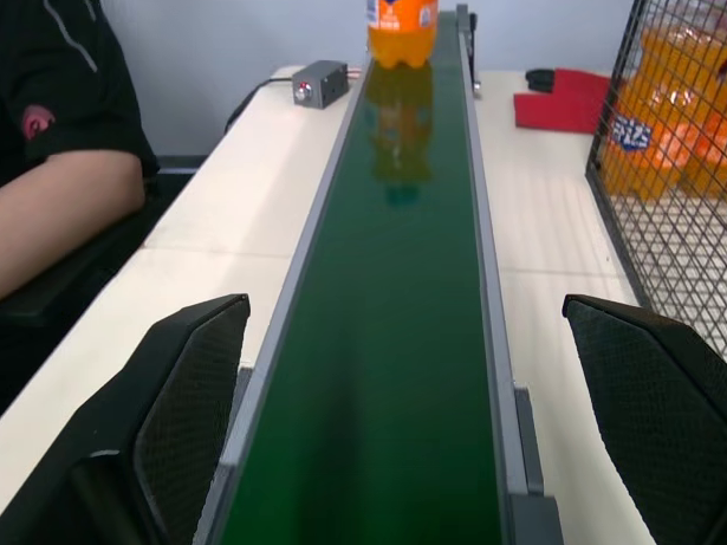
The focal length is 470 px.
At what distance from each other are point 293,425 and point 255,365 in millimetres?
29

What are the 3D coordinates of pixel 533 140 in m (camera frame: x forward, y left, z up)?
(0.446, -0.163, 0.127)

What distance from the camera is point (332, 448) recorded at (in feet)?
0.472

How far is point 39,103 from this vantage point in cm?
45.9

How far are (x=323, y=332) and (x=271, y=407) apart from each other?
36 millimetres

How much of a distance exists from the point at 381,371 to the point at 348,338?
2.0 cm

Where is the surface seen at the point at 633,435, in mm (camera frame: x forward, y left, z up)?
(77, -45, -27)

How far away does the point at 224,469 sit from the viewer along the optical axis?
5.39 inches

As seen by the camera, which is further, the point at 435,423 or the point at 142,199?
the point at 142,199

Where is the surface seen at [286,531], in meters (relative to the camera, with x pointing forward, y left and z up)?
(0.125, 0.021, -0.070)

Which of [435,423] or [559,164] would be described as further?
[559,164]

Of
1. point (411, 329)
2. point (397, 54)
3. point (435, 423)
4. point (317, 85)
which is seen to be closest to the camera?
point (435, 423)

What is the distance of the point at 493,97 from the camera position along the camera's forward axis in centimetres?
52.1

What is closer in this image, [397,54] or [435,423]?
[435,423]

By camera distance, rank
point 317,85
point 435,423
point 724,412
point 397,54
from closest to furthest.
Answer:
1. point 724,412
2. point 435,423
3. point 397,54
4. point 317,85

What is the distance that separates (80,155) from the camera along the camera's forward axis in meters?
0.466

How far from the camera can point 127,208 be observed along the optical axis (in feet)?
1.640

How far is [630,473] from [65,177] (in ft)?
1.673

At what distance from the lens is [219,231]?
36.9cm

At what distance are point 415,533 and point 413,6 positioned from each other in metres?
0.378

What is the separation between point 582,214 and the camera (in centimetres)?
35.7

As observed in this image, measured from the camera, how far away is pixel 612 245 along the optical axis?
1.083 feet

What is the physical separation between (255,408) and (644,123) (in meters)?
0.324
